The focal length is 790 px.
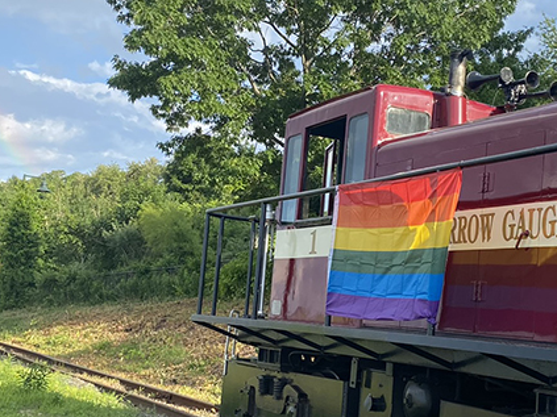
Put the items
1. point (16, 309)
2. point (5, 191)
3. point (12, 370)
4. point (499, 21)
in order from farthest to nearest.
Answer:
point (5, 191) → point (16, 309) → point (499, 21) → point (12, 370)

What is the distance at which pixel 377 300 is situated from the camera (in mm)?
5904

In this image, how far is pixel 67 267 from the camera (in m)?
36.2

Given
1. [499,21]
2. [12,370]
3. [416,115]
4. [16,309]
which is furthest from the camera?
[16,309]

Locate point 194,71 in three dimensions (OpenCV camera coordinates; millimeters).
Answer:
(-1832, -2976, 17543)

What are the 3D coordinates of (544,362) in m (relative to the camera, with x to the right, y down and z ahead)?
(1.54, 0.89, 4.53)

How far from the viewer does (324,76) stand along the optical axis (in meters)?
18.2

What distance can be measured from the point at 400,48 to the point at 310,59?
239cm

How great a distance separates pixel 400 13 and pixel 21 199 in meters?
25.9

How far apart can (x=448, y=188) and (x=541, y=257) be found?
0.77m

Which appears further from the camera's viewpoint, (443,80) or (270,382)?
(443,80)

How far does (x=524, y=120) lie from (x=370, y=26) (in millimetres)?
13586

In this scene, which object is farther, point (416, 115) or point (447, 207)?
point (416, 115)

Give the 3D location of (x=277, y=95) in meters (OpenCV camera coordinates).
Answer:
(-0.03, -2.62, 18.57)

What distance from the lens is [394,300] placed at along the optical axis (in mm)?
5711

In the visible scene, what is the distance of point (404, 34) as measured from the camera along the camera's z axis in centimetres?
1784

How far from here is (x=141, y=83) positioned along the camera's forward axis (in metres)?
19.6

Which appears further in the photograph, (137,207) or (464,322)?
(137,207)

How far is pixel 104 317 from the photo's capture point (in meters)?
25.6

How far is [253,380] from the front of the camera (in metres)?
8.57

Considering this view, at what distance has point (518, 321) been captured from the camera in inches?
205

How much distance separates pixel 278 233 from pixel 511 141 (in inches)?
128

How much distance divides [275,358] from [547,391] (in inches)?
159
